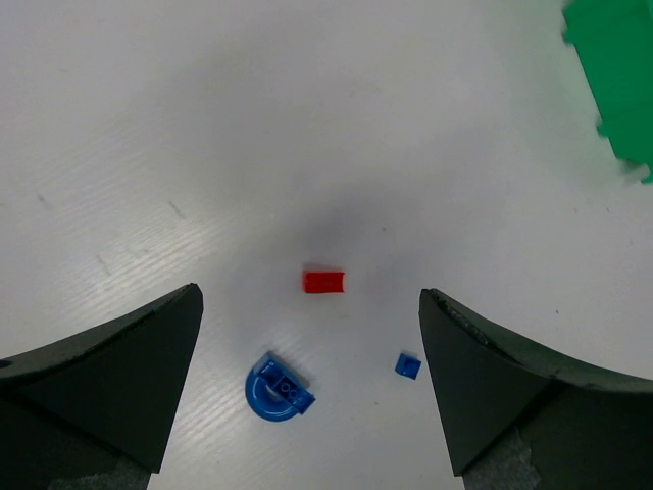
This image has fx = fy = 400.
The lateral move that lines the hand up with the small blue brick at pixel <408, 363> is 7.3 cm to the right.
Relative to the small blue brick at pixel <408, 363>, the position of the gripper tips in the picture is higher.
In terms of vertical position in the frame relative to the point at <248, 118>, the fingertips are further down.
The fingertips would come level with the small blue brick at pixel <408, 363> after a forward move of 5.3 cm.
